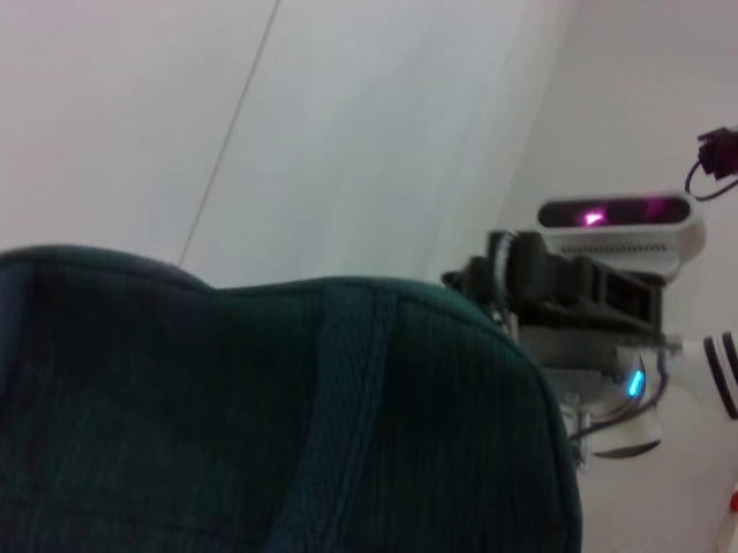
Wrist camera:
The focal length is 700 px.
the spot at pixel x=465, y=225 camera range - 139.5 cm
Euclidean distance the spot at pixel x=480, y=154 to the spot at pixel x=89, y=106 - 94.4 cm
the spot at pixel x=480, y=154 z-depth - 134.5 cm
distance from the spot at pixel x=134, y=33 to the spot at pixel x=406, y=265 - 70.5 cm
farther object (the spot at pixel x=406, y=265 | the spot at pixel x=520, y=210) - the spot at pixel x=520, y=210
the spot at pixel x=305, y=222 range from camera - 82.8 cm
